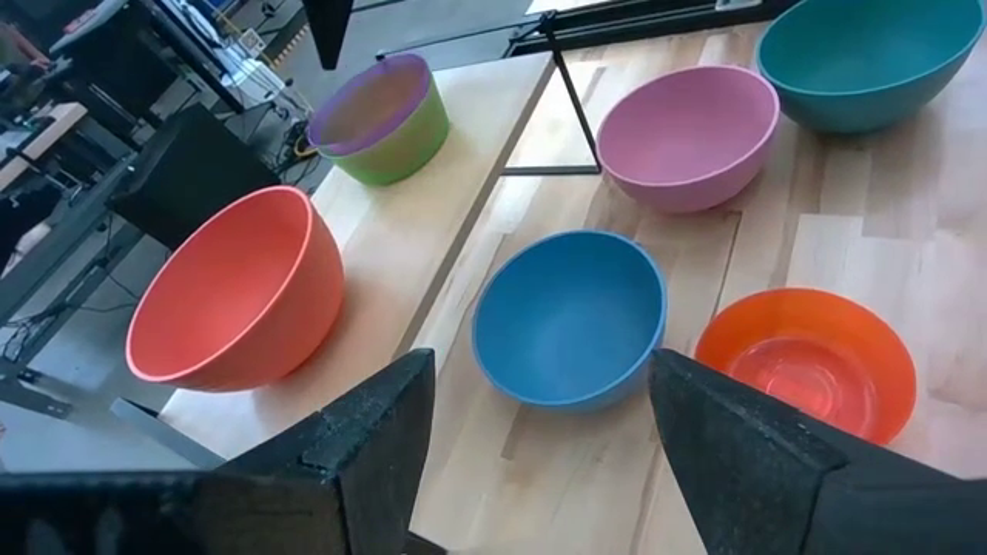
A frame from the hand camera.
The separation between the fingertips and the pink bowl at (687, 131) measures 17.4 inches.
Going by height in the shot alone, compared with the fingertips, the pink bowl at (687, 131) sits higher.
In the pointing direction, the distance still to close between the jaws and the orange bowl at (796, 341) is 8.7 inches.
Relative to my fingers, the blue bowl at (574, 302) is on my right.
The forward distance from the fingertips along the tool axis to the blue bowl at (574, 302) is 12.2 inches.
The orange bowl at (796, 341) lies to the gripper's right.
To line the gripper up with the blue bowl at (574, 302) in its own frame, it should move 2.2 inches to the right and 4.4 inches down.
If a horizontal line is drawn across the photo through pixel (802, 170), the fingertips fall below it.
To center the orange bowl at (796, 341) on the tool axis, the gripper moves 7.9 inches to the right and 4.1 inches down.
